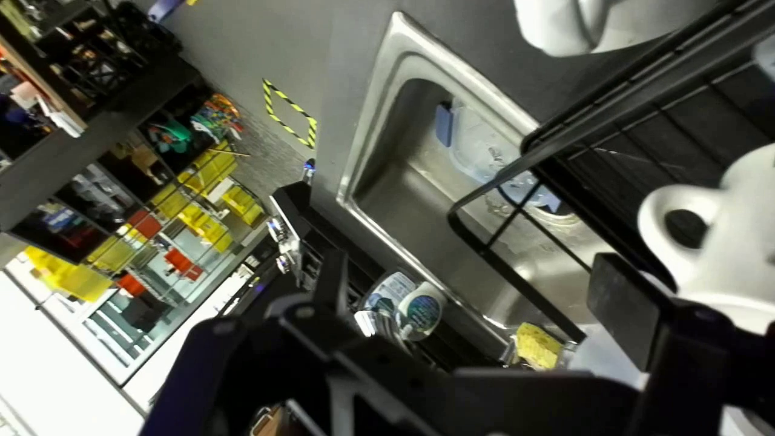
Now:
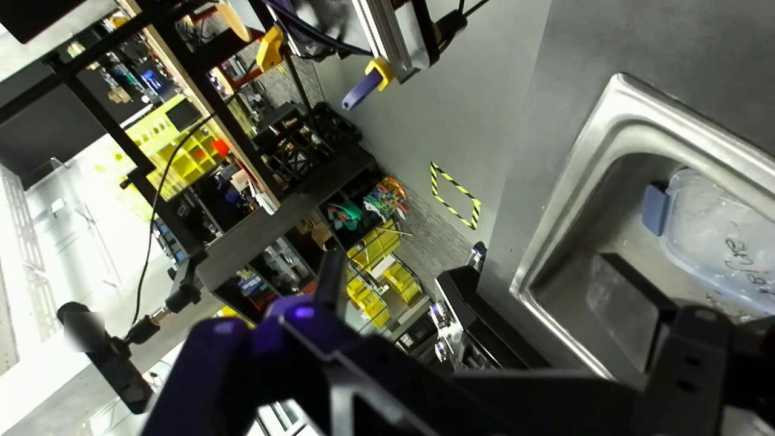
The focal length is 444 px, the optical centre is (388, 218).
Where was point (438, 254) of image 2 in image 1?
[278, 174]
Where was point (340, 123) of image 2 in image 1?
[153, 30]
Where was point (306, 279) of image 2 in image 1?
[131, 209]
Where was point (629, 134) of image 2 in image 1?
[409, 63]
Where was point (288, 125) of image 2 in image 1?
[84, 28]
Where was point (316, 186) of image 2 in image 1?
[131, 103]
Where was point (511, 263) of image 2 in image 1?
[336, 176]
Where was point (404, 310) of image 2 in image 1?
[247, 233]
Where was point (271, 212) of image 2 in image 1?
[75, 134]
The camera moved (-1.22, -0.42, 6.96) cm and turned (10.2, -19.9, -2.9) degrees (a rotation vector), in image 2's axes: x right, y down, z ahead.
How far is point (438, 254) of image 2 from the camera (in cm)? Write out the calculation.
Same point in image 1: (278, 174)
Lens distortion: small
Without the rotation = (278, 174) rotated by (-10.2, 19.9, 2.9) degrees = (435, 253)
Parallax in x = 435 - 438 = -3 px, too small to triangulate
Depth ≈ 441.5 cm
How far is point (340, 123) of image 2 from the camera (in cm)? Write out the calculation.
Same point in image 1: (153, 30)
Lens distortion: small
Without the rotation = (153, 30) rotated by (-10.2, 19.9, 2.9) degrees = (339, 126)
Parallax in y = 126 - 123 = 3 px, too small to triangulate
Depth ≈ 411.6 cm
